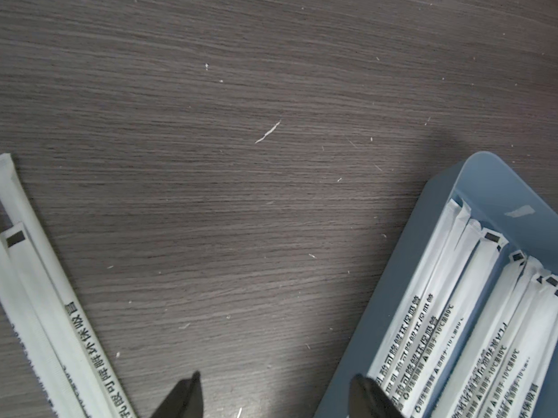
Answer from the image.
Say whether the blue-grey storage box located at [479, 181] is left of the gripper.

no

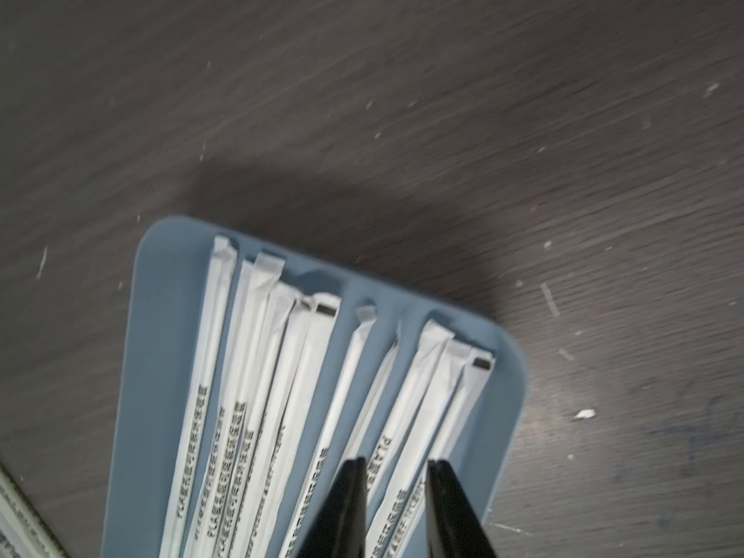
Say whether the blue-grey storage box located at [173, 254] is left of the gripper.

yes

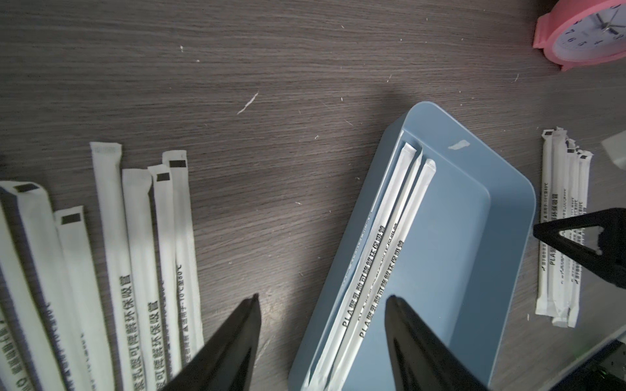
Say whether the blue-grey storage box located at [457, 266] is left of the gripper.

no

